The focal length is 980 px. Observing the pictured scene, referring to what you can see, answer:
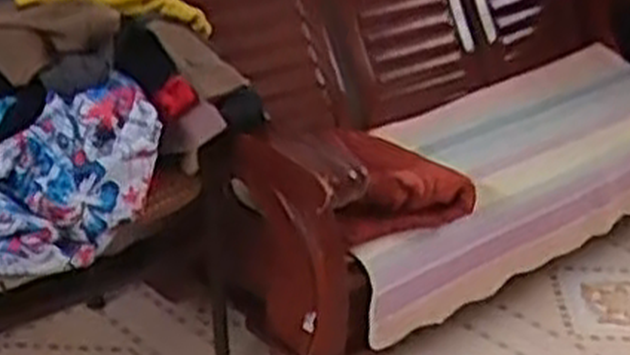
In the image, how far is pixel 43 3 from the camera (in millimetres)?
1493

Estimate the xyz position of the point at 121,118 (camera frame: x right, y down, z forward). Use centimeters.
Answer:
(-30.0, -9.2, 151.7)

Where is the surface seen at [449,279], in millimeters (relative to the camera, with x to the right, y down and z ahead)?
(277, 211, 2009)

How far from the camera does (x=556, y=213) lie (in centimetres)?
242.1

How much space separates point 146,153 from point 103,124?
0.085 meters

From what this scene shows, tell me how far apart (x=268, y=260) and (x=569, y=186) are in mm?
986

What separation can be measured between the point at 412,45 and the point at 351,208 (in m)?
0.682

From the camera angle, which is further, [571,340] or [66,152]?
[571,340]

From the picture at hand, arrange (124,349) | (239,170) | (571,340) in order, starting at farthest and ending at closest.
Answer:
(571,340), (124,349), (239,170)

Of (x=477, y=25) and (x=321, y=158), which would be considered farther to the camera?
(x=477, y=25)

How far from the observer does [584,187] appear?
2.534 metres

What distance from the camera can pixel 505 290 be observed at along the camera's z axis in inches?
91.06

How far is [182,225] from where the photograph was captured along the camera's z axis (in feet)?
5.994

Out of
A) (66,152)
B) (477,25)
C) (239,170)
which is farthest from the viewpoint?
(477,25)

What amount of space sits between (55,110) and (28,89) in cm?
5.0

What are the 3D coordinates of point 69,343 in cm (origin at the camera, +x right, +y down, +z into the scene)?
(-50.3, 34.1, 199.8)

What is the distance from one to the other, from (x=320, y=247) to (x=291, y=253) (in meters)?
0.094

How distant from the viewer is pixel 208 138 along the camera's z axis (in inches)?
65.22

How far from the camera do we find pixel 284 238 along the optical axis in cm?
174.6

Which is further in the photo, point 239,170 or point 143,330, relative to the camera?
point 143,330

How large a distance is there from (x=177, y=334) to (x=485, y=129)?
1161 millimetres

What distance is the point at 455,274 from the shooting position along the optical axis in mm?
2017

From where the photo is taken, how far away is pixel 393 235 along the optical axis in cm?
179.9
